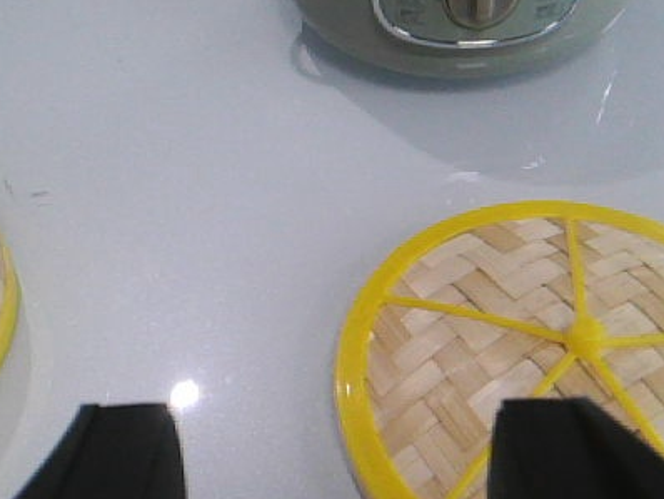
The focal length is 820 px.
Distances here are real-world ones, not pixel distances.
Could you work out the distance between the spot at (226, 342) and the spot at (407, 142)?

approx 7.1 inches

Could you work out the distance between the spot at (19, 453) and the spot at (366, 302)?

approx 7.1 inches

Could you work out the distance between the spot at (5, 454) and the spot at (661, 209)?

approx 14.6 inches

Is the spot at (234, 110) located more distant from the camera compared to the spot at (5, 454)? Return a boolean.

true

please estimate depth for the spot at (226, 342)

The camera is 16.6 inches from the spot at (226, 342).

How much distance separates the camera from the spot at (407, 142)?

The depth is 20.4 inches.

